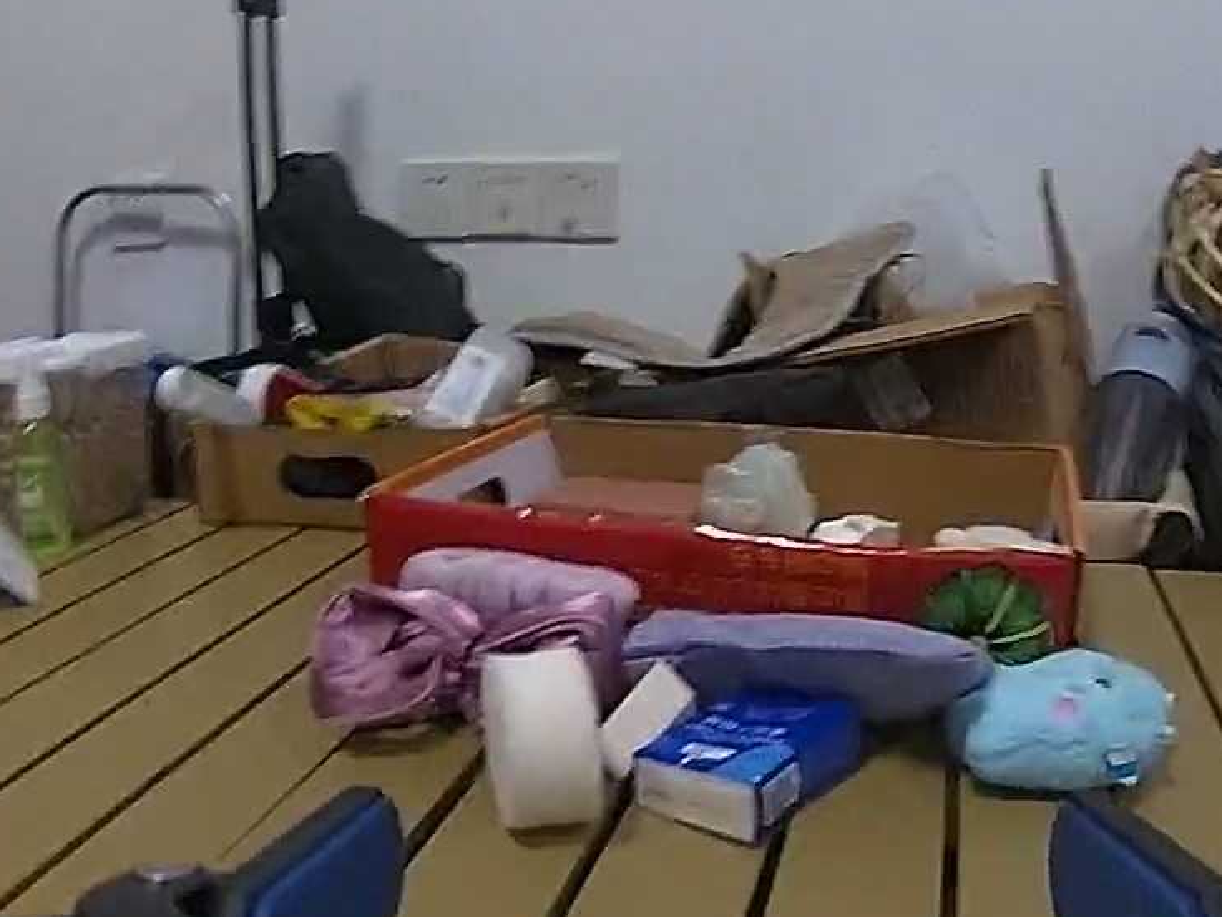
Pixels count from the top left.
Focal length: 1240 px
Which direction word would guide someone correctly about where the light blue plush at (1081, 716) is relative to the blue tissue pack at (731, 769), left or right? Right
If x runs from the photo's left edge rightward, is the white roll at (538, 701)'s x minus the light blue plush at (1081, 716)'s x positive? No
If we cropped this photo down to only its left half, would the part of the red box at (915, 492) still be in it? No
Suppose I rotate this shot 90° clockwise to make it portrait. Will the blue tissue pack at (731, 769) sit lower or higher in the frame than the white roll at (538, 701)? Lower
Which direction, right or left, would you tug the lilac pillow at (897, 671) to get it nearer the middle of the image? Left
